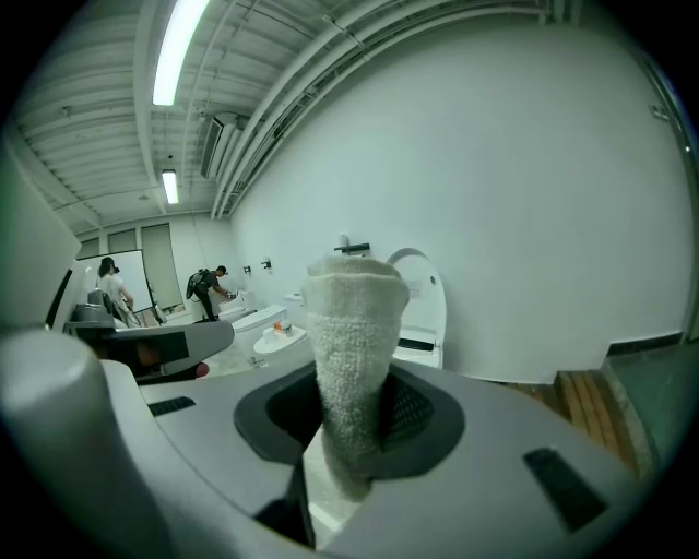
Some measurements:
Operator: whats closer to the camera the spot at pixel column 255, row 197 or the spot at pixel column 217, row 238
Robot: spot at pixel column 255, row 197
Operator: Is it the spot at pixel column 282, row 204 or the spot at pixel column 418, row 378 that's closer to the camera?
Robot: spot at pixel column 418, row 378
Operator: distance from camera to the spot at pixel column 289, row 275, in cm?
Robot: 203
Operator: Could you tell me how far apart the spot at pixel column 282, row 204 and the spot at pixel column 326, row 161 really are, in cm?
Robot: 85
Operator: Is the spot at pixel column 326, row 161 at less than 170 cm from the camera? (yes/no)
Robot: yes
